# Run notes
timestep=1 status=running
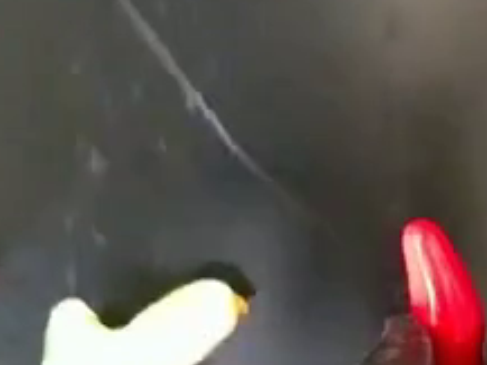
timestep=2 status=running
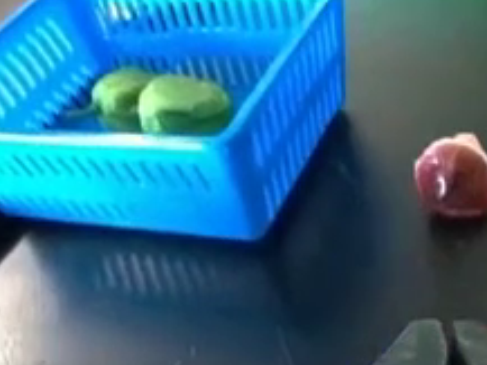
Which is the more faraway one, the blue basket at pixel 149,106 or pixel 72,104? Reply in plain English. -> Between the blue basket at pixel 149,106 and pixel 72,104, the more distant from the lens is pixel 72,104.
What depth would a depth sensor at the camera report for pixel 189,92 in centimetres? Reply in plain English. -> Seen from the camera, pixel 189,92 lies at a depth of 31.6 centimeters.
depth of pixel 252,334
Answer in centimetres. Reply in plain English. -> From where the picture was taken, pixel 252,334 is about 23.2 centimeters away.
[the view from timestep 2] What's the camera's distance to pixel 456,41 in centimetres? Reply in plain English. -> Relative to the camera, pixel 456,41 sits at a depth of 32.5 centimeters.
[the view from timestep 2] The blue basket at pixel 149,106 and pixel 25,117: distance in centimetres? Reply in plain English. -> The Euclidean distance from the blue basket at pixel 149,106 to pixel 25,117 measures 6.2 centimeters.
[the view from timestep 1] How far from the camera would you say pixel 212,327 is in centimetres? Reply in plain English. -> From the lens, pixel 212,327 is about 12.5 centimeters away.
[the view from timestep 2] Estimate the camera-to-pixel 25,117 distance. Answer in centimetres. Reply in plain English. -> The depth of pixel 25,117 is 34.3 centimeters.
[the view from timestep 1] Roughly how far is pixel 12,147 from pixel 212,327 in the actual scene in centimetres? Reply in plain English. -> The distance of pixel 12,147 from pixel 212,327 is about 4.9 centimeters.
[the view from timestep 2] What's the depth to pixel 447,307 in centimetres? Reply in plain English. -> Pixel 447,307 lies at roughly 21.3 centimeters from the camera.
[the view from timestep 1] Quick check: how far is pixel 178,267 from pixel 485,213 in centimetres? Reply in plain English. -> As the crow flies, pixel 178,267 to pixel 485,213 is 5.7 centimeters.
